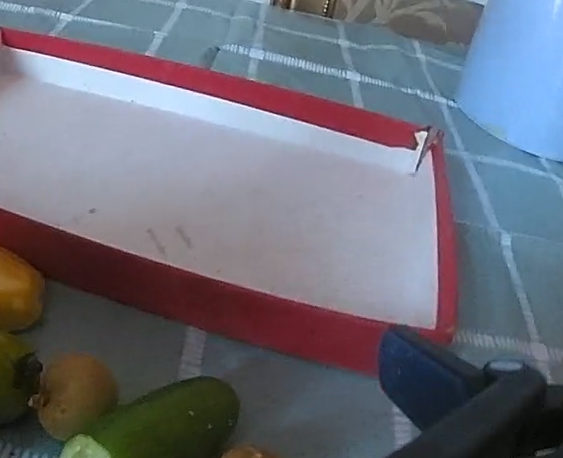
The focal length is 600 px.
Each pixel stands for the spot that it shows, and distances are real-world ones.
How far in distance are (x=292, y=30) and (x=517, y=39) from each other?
0.801ft

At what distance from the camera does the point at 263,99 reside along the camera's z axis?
0.388 metres

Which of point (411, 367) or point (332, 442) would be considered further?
point (332, 442)

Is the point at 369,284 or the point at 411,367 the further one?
the point at 369,284

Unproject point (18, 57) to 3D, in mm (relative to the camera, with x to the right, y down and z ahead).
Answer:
(-187, -123, 388)

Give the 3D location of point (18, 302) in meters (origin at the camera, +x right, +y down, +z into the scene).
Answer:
(-0.101, 0.030, 0.216)

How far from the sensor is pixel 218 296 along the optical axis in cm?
23.7

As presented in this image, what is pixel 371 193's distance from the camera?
0.369 metres

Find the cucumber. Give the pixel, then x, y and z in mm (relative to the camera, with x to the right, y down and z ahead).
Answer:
[156,435], at (-37, 64, 174)

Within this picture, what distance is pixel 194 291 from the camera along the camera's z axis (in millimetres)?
237

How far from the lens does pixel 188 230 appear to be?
302 millimetres

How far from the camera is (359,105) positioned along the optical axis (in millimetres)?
483

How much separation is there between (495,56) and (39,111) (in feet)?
1.274

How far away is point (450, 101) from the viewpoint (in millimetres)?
554

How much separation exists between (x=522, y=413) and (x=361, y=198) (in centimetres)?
28.4

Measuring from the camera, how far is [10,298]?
21.4 cm

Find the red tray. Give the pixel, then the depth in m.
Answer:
[445,238], 0.300 m

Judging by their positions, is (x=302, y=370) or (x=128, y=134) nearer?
(x=302, y=370)

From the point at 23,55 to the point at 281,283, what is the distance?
0.841 feet
